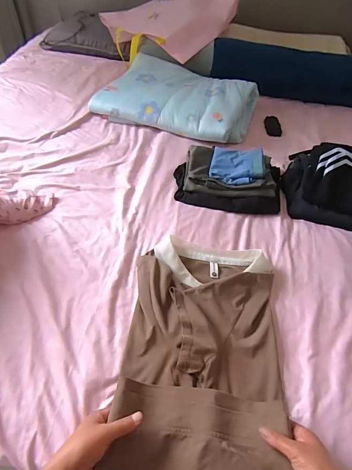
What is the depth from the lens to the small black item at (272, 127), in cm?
113.1
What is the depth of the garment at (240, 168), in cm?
83.7
